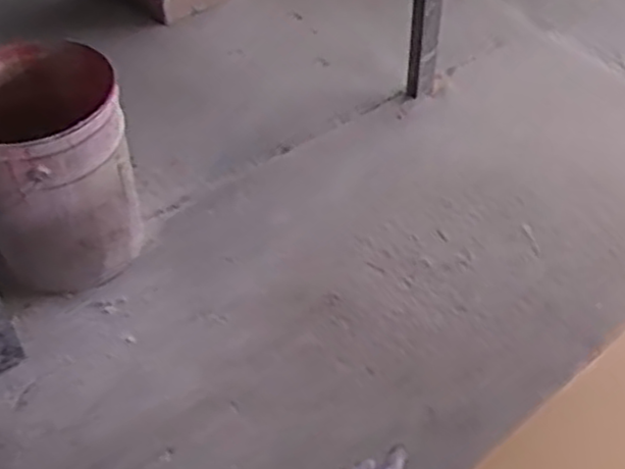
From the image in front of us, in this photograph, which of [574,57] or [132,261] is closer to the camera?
[132,261]

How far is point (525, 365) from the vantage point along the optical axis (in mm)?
1313

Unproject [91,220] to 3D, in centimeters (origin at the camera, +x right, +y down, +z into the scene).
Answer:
(-37.5, -2.3, 129.6)

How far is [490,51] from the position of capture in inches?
72.79

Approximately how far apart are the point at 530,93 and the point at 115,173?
95.2 centimetres

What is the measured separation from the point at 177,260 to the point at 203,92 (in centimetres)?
53.5

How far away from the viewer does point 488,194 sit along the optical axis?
1.524 meters

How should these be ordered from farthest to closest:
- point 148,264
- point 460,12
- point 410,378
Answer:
point 460,12 → point 148,264 → point 410,378

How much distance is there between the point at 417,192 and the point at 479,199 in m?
0.122

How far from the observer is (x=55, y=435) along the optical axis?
1.216 m

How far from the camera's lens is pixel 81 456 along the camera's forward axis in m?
1.200

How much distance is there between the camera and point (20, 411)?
123.8cm

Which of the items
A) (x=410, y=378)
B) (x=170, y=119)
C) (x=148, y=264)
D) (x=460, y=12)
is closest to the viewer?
(x=410, y=378)

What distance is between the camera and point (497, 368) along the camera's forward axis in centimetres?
131.5

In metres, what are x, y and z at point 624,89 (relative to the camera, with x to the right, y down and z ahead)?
(0.700, -0.326, 1.744)

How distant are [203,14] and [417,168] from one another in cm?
83.0

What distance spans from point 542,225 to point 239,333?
2.030 feet

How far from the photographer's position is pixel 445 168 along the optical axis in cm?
157.1

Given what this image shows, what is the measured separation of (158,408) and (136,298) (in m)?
0.223

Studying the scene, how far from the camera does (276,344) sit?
1.306 metres

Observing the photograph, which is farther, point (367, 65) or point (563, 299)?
point (367, 65)

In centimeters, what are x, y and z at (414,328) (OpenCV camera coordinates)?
(17.9, 16.5, 135.3)

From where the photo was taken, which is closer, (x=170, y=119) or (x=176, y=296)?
(x=176, y=296)
